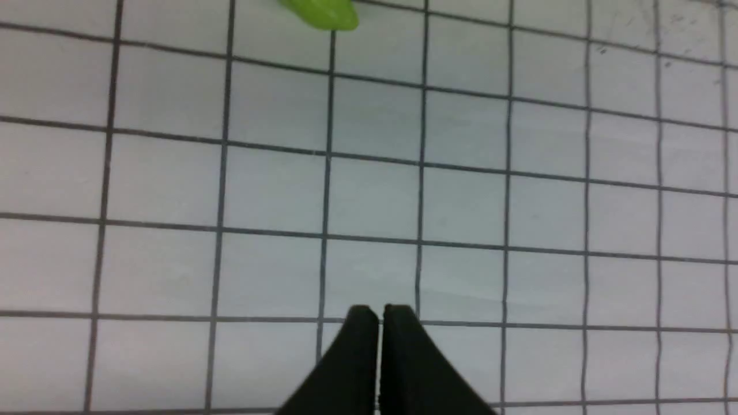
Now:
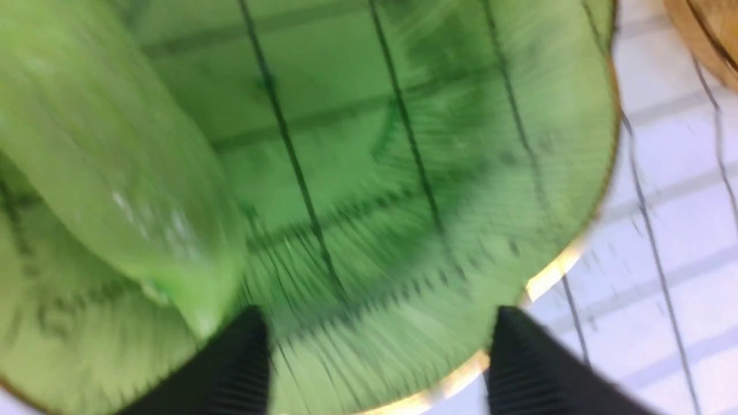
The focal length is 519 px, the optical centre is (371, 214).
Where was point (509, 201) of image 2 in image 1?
out of view
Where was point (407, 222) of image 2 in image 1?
out of view
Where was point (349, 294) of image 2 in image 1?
out of view
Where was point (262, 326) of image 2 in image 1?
on the gripper
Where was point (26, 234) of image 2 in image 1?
out of view
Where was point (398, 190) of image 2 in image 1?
out of view
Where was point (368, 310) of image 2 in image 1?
out of view
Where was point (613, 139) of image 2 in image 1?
out of view
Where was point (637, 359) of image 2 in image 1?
[691, 107]
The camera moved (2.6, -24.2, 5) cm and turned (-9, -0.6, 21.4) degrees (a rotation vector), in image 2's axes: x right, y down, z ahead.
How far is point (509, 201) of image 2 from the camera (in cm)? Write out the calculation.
Same point in image 1: out of view, so can't triangulate
Depth by eye ≈ 20.3 cm
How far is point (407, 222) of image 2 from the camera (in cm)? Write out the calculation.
Same point in image 1: out of view, so can't triangulate
Depth by eye ≈ 20.6 cm
